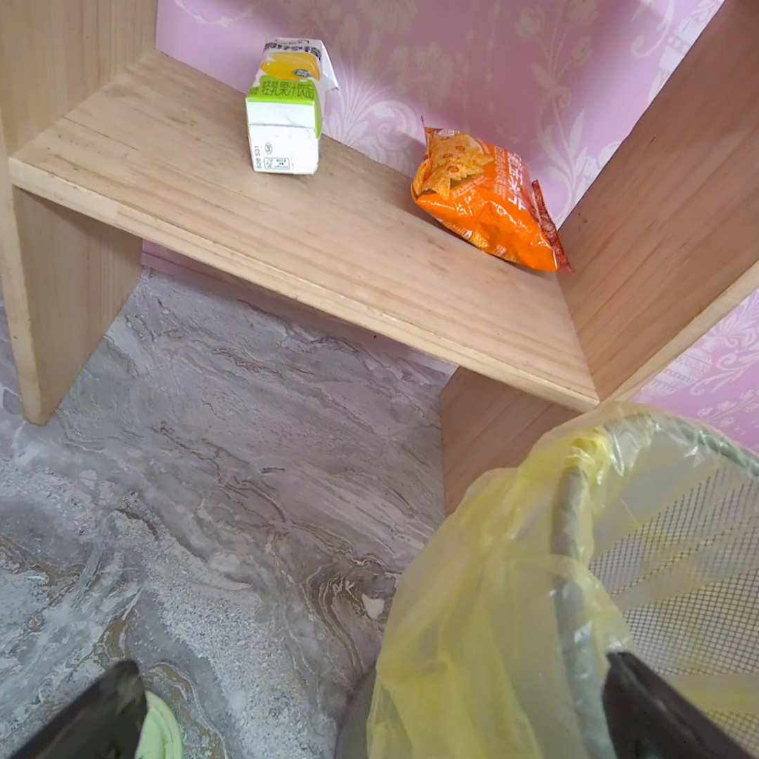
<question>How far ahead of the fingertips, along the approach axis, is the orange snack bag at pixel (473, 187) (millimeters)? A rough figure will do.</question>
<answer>about 325mm</answer>
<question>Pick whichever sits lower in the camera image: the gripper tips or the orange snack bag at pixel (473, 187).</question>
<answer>the gripper tips</answer>
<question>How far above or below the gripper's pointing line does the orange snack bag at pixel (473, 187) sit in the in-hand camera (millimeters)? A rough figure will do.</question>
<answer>69mm up</answer>
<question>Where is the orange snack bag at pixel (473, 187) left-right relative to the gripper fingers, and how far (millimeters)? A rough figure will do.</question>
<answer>73mm right</answer>
